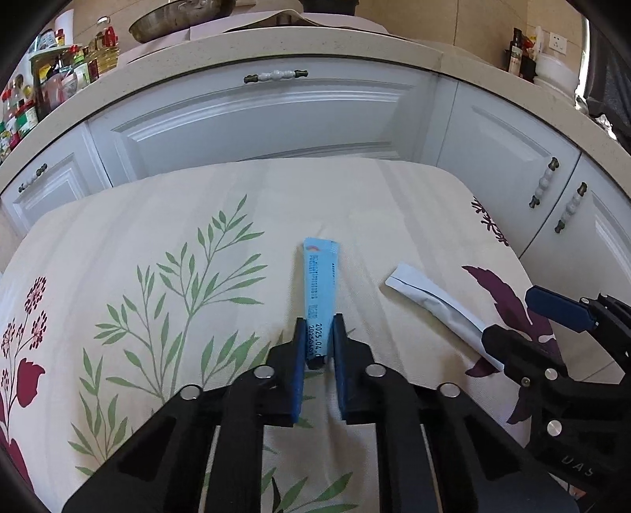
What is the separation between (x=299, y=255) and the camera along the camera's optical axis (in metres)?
0.160

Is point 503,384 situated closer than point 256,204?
Yes

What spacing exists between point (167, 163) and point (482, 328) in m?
0.548

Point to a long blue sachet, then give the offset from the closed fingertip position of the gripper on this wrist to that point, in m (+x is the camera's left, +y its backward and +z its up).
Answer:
[320,284], offset (-0.001, -0.004, 0.024)

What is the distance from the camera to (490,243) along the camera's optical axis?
174mm

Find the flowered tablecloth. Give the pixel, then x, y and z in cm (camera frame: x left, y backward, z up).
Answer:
(196, 220), at (10.2, -18.3, 3.7)

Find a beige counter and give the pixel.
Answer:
[275, 51]

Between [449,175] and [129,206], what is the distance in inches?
14.80

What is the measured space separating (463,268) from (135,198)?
33.3cm

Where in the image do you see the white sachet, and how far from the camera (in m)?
[429,302], 0.128 m

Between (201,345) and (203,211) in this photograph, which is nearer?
(201,345)

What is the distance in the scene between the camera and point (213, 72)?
293 millimetres

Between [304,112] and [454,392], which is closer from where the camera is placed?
[454,392]

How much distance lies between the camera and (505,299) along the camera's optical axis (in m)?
0.138

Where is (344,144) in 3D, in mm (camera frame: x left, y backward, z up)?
(-60, -516, 284)

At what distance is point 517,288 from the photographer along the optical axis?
0.470 feet

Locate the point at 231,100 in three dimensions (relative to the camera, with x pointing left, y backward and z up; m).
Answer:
(0.163, -0.354, 0.308)

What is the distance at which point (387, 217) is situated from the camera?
0.617 ft

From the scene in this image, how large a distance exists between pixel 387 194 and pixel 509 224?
0.412m

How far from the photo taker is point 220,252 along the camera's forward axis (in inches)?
6.32

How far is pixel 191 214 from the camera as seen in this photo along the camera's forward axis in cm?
18.8
